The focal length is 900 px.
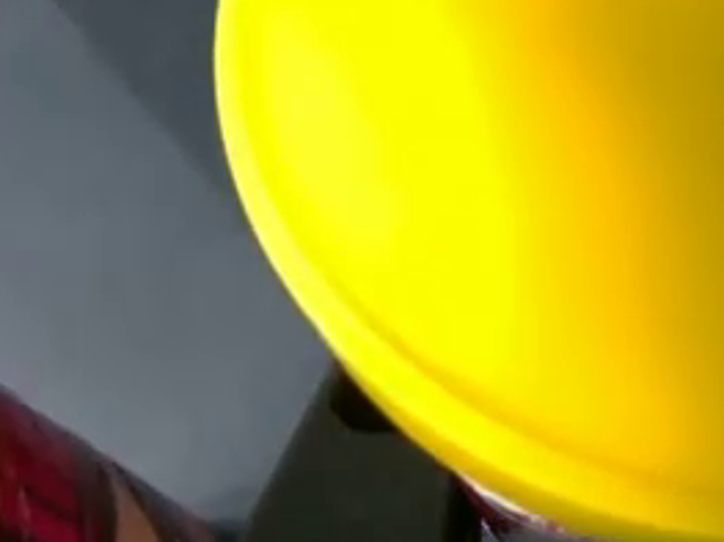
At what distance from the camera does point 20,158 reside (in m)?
0.322

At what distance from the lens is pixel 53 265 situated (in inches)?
11.79

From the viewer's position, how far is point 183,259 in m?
0.294

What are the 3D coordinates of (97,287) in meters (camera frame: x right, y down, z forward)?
(-0.076, 0.004, 0.294)

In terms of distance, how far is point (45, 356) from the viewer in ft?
0.934

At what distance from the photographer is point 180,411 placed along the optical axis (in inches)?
10.63

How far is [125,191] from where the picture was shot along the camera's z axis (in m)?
0.310

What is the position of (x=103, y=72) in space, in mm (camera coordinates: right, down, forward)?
(-88, -70, 336)

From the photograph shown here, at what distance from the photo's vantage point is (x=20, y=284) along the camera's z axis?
0.298 meters

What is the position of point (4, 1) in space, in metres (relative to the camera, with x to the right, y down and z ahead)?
(-0.129, -0.101, 0.361)

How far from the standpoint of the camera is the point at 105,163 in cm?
31.7

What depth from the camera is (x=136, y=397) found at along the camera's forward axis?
0.899 feet
